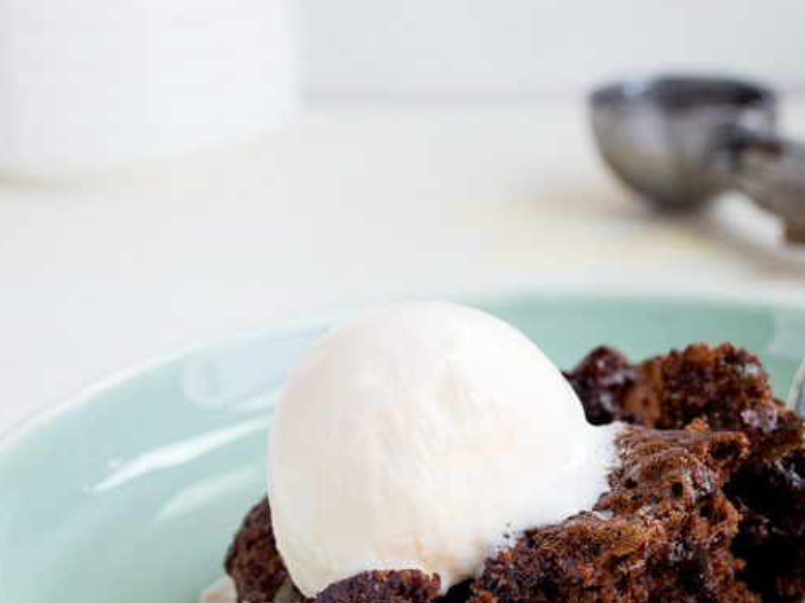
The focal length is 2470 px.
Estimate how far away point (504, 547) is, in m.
0.406
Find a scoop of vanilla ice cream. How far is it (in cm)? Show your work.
Pixel: (422, 446)
Opposite edges: (268, 483), (613, 427)
Apparent size = sqrt((613 - 268)**2 + (483 - 427)**2) = 350 px
Actual size ~ 5.8 cm
Depth = focal length * actual size / apparent size = 2470 * 5.8 / 350 = 40.9 cm
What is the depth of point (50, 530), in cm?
44.4
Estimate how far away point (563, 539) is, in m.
0.400
